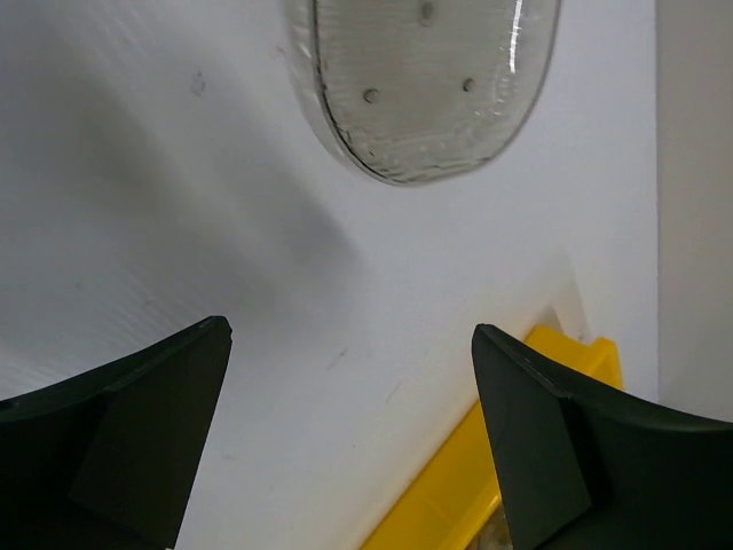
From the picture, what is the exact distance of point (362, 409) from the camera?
0.941ft

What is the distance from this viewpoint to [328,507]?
306 millimetres

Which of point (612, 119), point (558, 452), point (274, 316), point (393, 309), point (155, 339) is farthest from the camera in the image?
point (612, 119)

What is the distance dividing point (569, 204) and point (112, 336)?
12.62 inches

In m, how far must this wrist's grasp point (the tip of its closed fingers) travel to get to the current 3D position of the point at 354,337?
0.107

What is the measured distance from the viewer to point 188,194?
168 millimetres

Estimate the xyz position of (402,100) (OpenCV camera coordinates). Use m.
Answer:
(0.017, -0.083, 0.207)

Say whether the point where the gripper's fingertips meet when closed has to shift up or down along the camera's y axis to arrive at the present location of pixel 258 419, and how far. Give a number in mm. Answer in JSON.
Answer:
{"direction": "down", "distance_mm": 57}

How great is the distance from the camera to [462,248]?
0.934 feet

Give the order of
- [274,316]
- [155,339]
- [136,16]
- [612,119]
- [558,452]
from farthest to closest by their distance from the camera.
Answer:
[612,119]
[274,316]
[155,339]
[136,16]
[558,452]

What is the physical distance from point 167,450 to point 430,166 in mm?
185

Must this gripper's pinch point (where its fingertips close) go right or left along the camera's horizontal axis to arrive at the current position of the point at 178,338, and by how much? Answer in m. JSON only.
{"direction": "left", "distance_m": 0.045}

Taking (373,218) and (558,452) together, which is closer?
(558,452)

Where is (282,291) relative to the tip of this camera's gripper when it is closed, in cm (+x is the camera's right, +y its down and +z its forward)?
(-3.3, -1.1, 6.3)

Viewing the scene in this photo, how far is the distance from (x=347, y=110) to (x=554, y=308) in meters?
0.294

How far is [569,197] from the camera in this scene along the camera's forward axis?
0.343 metres

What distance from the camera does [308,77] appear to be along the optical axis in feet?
0.587

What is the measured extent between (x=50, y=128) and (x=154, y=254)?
0.171 ft

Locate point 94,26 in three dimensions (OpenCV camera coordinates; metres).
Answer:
(-0.081, -0.075, 0.133)

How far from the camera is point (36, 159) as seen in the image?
137 millimetres

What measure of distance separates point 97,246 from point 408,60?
0.485 ft

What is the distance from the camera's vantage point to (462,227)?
276mm

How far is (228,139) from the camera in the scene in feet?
0.556

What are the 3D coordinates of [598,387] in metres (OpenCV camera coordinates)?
(0.047, 0.022, 0.090)

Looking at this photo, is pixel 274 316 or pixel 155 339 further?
pixel 274 316

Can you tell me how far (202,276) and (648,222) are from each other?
1.513 ft

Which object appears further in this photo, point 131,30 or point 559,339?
point 559,339
